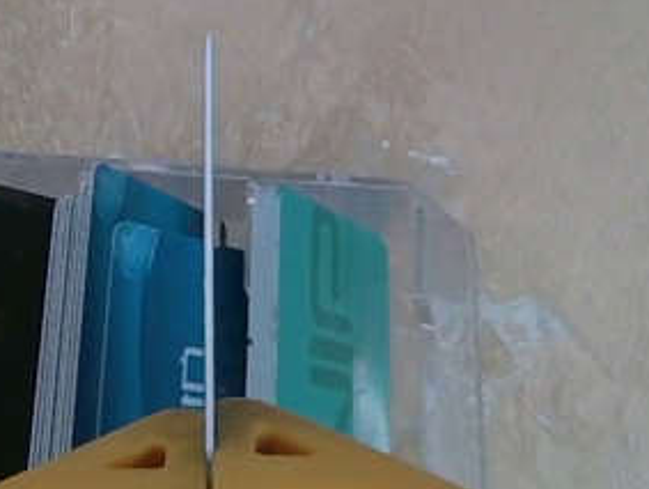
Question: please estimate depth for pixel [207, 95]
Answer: 22 cm

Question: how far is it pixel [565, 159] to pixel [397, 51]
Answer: 5 cm

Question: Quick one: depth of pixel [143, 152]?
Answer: 23 cm

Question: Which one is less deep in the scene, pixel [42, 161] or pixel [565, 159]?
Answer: pixel [42, 161]

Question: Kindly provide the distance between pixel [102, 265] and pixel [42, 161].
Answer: 3 cm

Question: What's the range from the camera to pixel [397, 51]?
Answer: 24 cm

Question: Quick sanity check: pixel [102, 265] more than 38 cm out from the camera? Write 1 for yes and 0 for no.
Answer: 0

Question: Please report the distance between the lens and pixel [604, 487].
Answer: 22 cm

